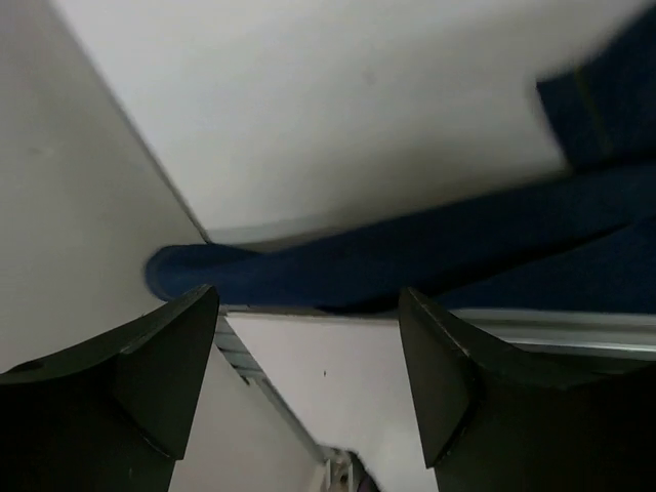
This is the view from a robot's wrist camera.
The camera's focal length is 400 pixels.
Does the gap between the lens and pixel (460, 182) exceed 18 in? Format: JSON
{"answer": false}
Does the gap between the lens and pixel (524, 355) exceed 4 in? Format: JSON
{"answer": false}
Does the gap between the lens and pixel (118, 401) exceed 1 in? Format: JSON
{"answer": true}
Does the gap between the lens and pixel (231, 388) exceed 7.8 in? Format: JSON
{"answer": true}
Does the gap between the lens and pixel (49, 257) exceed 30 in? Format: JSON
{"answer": false}
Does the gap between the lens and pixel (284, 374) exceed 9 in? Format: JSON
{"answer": true}
